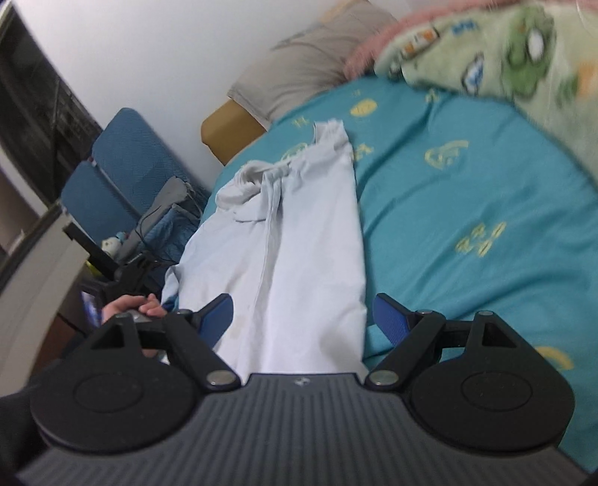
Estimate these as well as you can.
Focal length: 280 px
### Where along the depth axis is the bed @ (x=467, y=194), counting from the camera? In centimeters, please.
Looks like 26.5 centimeters.

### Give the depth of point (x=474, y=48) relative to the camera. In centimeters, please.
Looks like 35.1 centimeters.

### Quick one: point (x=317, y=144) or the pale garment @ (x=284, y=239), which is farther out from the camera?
Point (x=317, y=144) is farther.

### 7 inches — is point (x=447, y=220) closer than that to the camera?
no

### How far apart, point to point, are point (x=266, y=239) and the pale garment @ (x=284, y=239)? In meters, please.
approx 0.026 meters

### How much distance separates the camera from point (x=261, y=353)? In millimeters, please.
It's roughly 246 millimeters from the lens.

